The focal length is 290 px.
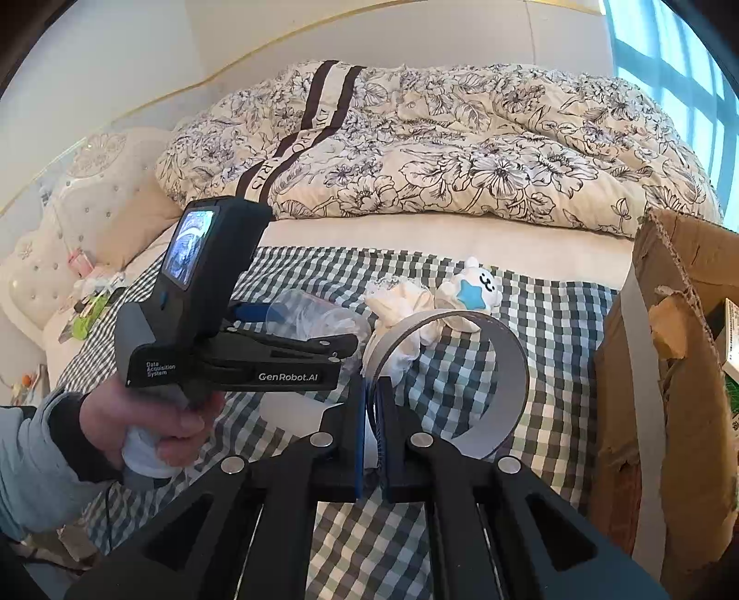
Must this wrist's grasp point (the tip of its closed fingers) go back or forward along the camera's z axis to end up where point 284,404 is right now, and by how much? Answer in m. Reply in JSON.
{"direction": "forward", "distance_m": 0.069}

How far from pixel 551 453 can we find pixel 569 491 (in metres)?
0.034

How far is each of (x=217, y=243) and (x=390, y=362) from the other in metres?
0.149

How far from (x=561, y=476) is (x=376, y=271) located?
29.4 cm

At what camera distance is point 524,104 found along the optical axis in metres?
0.419

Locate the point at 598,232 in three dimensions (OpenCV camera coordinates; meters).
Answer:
(0.338, -0.115, 0.307)

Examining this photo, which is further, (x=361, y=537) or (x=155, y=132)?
(x=155, y=132)

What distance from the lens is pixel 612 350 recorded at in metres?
0.145

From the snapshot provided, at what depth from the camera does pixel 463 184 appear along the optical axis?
36.4 centimetres

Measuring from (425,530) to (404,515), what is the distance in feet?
0.062

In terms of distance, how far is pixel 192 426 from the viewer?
0.429ft

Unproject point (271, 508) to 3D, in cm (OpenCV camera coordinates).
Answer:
(-2.2, 4.4, 5.0)

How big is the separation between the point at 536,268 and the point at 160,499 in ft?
1.561

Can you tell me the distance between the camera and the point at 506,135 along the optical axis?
1.403ft

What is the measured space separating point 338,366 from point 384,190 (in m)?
0.340

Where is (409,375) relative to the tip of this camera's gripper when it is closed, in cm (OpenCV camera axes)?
(3.3, 1.8, 10.7)

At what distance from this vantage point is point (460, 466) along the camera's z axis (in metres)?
0.065

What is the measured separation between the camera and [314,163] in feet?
1.789

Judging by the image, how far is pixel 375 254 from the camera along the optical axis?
36.0 cm

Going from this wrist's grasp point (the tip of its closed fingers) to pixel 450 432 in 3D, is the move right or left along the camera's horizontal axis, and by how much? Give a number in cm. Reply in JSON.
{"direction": "right", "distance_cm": 6.0}

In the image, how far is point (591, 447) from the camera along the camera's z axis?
0.146 m

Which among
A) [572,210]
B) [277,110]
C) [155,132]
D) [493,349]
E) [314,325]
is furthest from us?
[155,132]

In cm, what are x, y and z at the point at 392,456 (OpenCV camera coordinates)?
(0.7, 4.2, 7.5)

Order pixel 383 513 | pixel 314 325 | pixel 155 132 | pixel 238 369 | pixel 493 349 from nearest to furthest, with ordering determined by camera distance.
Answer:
pixel 238 369 → pixel 383 513 → pixel 493 349 → pixel 314 325 → pixel 155 132

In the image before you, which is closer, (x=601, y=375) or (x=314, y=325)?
(x=601, y=375)

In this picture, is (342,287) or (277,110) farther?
(277,110)

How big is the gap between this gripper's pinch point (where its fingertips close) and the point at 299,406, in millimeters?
88
